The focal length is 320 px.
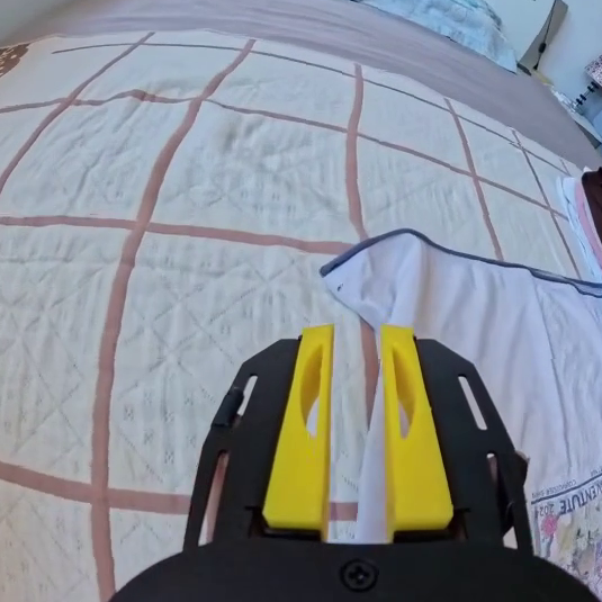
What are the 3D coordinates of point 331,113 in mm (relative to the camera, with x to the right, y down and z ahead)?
(32, -239, 364)

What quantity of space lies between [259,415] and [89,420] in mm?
152

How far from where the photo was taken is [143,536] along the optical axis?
14.0 centimetres

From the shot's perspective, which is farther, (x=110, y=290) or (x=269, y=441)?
(x=110, y=290)

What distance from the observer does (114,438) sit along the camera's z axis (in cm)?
16.4

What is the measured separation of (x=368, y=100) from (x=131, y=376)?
1.485ft

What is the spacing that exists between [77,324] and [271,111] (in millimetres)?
299

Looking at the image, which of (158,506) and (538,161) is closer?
(158,506)

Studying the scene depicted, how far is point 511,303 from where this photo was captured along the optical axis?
0.918 feet

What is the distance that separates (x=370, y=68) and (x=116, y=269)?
1.779 feet

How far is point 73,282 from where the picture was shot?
7.97 inches

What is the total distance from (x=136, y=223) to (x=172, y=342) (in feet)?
0.350

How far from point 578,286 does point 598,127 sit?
80.62 inches

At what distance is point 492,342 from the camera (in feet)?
0.819

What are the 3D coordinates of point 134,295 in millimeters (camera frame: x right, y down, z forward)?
(-117, -6, 208)

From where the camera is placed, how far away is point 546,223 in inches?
15.18

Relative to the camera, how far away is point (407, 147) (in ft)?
1.199

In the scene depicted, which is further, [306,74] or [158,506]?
[306,74]

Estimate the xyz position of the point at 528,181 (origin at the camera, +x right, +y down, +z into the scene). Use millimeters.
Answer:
(382, -219, 437)

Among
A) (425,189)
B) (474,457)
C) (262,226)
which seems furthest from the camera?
(425,189)

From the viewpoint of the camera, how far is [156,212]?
0.242 m

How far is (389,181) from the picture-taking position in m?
0.320

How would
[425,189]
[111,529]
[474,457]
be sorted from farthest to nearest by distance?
[425,189]
[111,529]
[474,457]
